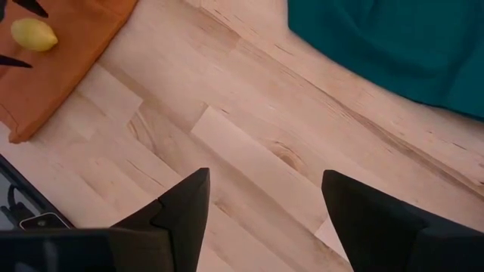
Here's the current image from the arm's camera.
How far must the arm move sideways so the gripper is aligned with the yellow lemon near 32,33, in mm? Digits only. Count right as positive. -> -286
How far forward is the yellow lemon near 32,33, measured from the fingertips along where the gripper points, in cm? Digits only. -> 25.5
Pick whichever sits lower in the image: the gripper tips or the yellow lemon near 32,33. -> the gripper tips
